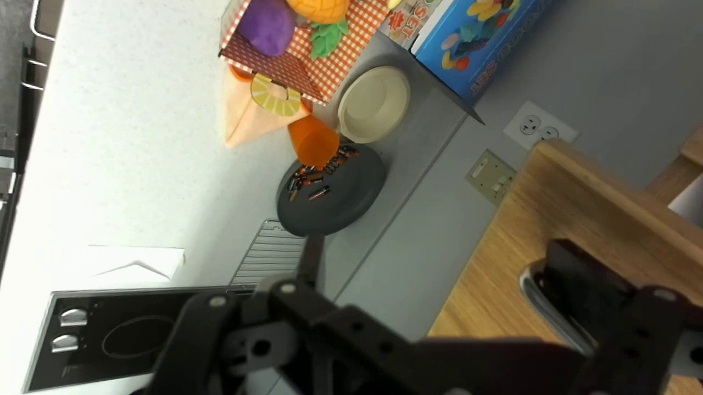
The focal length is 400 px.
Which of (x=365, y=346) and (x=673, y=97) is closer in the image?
(x=365, y=346)

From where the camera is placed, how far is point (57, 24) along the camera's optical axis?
0.481 meters

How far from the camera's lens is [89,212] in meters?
0.648

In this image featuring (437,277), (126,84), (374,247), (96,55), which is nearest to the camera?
(96,55)

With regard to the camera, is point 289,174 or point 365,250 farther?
point 365,250

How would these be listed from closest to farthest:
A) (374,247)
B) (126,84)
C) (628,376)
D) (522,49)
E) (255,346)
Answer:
(628,376), (255,346), (126,84), (522,49), (374,247)

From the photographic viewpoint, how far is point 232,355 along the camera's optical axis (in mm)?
106

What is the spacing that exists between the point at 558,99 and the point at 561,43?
9.9cm

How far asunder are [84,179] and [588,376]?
2.297 ft

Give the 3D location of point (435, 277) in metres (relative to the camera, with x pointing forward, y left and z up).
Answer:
(0.815, -0.167, -0.161)

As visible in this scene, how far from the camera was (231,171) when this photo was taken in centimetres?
73.2

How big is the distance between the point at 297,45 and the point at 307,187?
30.6 cm

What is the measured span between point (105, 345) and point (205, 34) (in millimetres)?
702

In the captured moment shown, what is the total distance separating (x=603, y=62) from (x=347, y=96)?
0.415 metres

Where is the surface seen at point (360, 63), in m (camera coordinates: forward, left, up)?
(0.709, -0.013, 0.237)

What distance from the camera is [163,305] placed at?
869 millimetres

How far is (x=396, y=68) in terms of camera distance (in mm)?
740

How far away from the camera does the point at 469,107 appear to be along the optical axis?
0.640 meters

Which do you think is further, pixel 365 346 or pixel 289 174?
pixel 289 174

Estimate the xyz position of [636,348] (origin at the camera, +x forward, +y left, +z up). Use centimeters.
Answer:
(8.5, -6.0, -3.2)

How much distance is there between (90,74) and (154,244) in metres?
0.341

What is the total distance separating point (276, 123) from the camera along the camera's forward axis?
69.5 centimetres

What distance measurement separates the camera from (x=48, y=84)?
0.508 metres
